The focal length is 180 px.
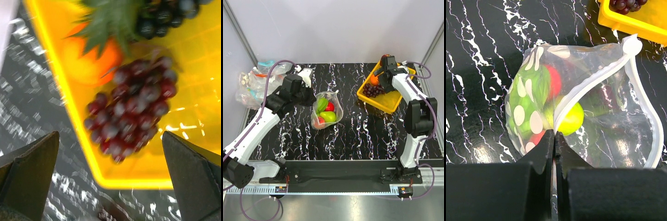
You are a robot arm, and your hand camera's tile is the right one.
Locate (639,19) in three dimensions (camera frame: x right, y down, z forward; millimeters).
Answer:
(211, -229, 450)

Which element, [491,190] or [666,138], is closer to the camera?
[491,190]

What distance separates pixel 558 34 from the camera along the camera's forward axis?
0.405 m

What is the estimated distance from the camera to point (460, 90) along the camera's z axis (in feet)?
1.161

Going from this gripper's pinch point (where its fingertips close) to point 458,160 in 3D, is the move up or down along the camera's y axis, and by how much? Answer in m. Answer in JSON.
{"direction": "down", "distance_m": 0.075}

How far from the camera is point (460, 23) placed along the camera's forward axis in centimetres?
36.1

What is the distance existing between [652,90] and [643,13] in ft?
0.653

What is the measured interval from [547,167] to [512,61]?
0.339m

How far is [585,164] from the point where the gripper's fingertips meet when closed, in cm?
7.0

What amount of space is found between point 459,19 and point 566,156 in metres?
0.395

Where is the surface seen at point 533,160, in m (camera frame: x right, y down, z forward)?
(-0.011, 0.024, 0.085)

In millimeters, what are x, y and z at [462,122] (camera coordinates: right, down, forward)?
(-184, 24, 352)

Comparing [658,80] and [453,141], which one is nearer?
[453,141]

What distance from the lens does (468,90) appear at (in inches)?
14.07

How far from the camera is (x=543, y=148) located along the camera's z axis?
0.338 ft

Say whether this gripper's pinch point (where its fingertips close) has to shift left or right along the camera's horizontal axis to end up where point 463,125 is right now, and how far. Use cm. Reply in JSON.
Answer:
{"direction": "left", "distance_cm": 18.1}

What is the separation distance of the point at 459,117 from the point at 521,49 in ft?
0.618

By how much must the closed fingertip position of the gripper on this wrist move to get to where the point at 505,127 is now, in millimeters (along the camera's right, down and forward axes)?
(-104, 15, 218)

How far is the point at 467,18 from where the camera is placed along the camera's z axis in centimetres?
36.5

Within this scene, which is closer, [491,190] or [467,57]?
[491,190]

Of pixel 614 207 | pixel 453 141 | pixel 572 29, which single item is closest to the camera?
pixel 614 207

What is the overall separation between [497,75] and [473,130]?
0.397ft

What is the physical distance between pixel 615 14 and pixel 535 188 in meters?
0.409

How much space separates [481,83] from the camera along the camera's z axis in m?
0.363

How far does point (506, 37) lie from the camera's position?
14.94 inches

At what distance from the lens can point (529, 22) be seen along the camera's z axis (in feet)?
1.288

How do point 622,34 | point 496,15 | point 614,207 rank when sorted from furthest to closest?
point 622,34, point 496,15, point 614,207
